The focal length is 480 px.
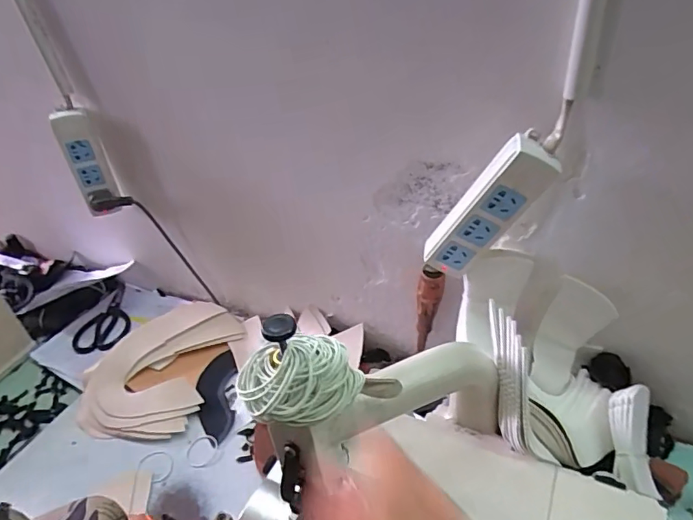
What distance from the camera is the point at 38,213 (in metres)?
0.970

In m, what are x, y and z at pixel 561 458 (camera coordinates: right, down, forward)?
(0.208, 0.192, 0.469)

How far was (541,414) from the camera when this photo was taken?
0.478 m

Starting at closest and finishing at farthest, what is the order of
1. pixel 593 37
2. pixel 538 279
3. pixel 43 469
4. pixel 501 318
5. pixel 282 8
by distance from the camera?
1. pixel 282 8
2. pixel 593 37
3. pixel 501 318
4. pixel 538 279
5. pixel 43 469

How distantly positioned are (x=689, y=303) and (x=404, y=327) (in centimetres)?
35.9

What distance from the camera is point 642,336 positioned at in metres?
0.551

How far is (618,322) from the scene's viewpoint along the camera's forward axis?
550mm

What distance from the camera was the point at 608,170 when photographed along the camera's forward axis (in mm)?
462

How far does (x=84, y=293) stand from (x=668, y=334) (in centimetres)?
97.1

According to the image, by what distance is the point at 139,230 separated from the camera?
83.7 cm

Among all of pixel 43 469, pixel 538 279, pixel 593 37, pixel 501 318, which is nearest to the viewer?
pixel 593 37

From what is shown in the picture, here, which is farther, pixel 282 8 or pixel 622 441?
pixel 622 441

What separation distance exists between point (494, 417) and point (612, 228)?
0.742ft

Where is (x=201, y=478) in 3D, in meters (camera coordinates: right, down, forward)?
(-0.192, 0.289, 0.641)

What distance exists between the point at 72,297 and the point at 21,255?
19.8 centimetres

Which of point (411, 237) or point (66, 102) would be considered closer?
point (411, 237)

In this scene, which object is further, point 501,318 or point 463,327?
point 463,327

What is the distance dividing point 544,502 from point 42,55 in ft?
2.721

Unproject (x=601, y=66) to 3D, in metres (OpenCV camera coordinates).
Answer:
(0.217, -0.165, 0.412)

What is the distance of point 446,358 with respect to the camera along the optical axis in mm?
426

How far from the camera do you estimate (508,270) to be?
21.24 inches

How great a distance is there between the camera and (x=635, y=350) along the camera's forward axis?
566 mm

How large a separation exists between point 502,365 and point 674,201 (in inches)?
8.83
